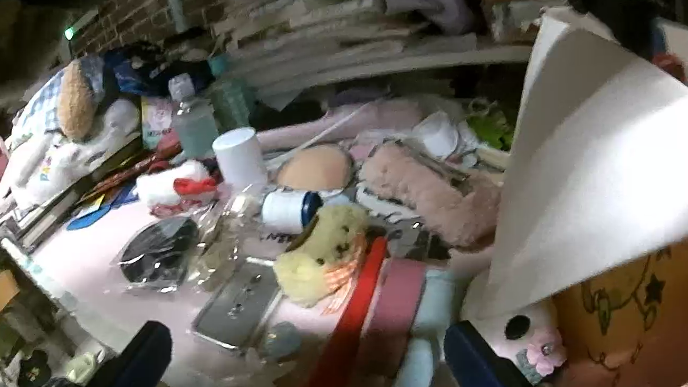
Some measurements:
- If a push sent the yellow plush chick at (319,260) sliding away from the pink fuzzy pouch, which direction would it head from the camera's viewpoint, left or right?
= left
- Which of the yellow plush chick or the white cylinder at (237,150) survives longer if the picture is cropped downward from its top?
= the yellow plush chick
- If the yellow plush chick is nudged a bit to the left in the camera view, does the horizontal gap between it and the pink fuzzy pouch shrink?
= no
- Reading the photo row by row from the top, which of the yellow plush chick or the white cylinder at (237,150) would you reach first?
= the white cylinder
